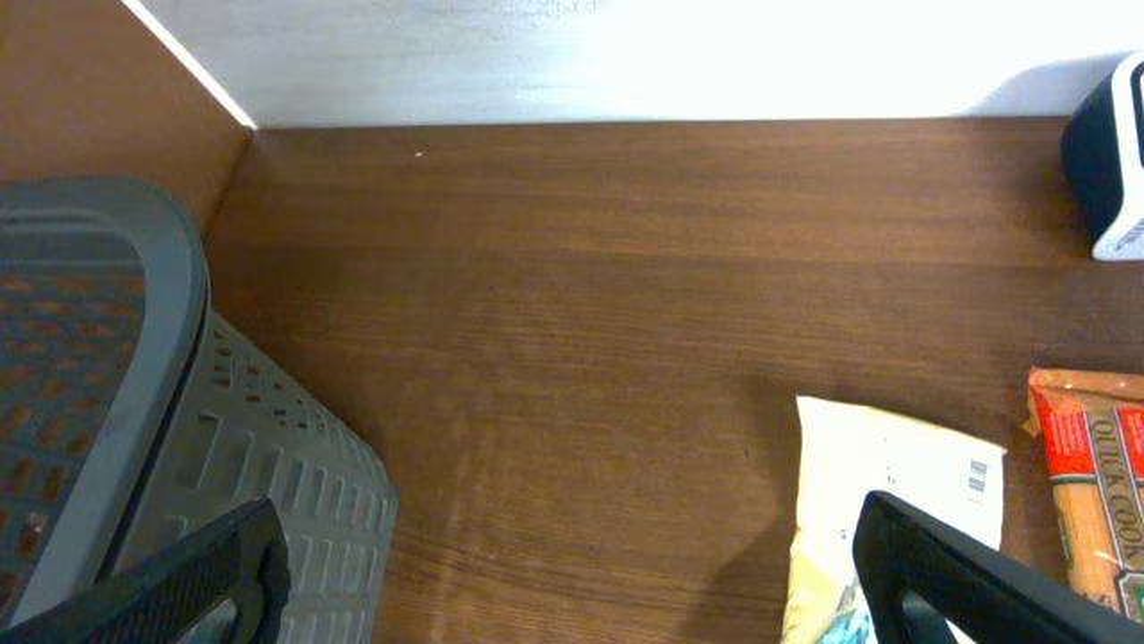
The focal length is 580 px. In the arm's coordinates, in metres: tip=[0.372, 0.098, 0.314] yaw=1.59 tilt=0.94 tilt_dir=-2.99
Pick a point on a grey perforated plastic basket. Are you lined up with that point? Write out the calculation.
Grey perforated plastic basket: pixel (120, 471)
Spot straight below the gripper: (654, 598)
Gap right in the picture ≈ -0.131 m
Gap up in the picture ≈ 0.021 m
Picture right, in the arm's axes = (cos(yaw), sin(yaw)) = (cos(1.59), sin(1.59)) = (-0.019, 1.000)
Picture up, in the arm's axes = (-sin(yaw), cos(yaw)) = (-1.000, -0.019)
Move = gap right × picture right + gap up × picture up = -0.131 × (-0.019, 1.000) + 0.021 × (-1.000, -0.019) = (-0.019, -0.131) m
Target = tip + move = (0.372, 0.098) + (-0.019, -0.131) = (0.353, -0.033) m
Distance to move = √((-0.019)² + (-0.131)²) = 0.132 m
Lined up (within 0.02 m)? 0.132 ≥ 0.02, so no
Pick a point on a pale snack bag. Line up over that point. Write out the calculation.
Pale snack bag: pixel (871, 449)
Spot straight below the gripper: (654, 598)
Gap right in the picture ≈ 0.138 m
Gap up in the picture ≈ 0.080 m
Picture right, in the arm's axes = (cos(yaw), sin(yaw)) = (cos(1.59), sin(1.59)) = (-0.019, 1.000)
Picture up, in the arm's axes = (-sin(yaw), cos(yaw)) = (-1.000, -0.019)
Move = gap right × picture right + gap up × picture up = 0.138 × (-0.019, 1.000) + 0.080 × (-1.000, -0.019) = (-0.083, 0.136) m
Target = tip + move = (0.372, 0.098) + (-0.083, 0.136) = (0.289, 0.234) m
Distance to move = √((-0.083)² + 0.136²) = 0.159 m
Lined up before moving (within 0.02 m)? 0.159 ≥ 0.02, so no
